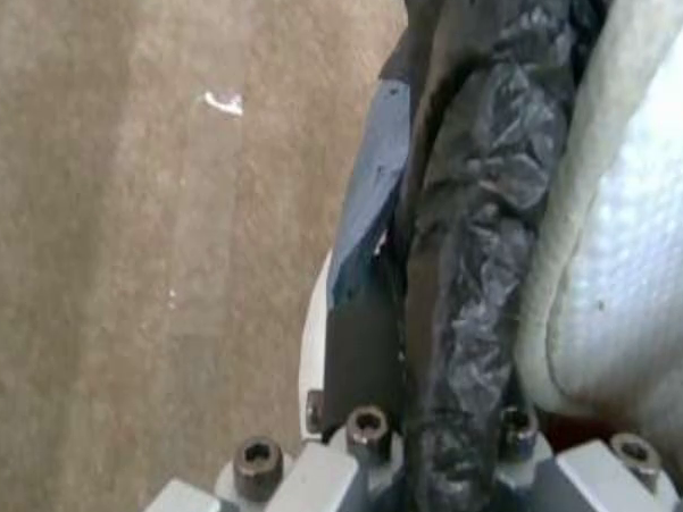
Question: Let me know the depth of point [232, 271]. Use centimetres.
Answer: Roughly 49.0 cm from the viewpoint.

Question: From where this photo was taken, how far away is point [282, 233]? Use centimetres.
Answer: 50.7 cm or so.

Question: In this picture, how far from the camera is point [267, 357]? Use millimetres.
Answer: About 472 mm from the camera.

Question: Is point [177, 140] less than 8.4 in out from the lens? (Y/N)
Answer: N

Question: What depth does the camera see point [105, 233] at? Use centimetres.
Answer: The depth is 48.5 cm.

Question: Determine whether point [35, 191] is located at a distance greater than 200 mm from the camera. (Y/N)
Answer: Y

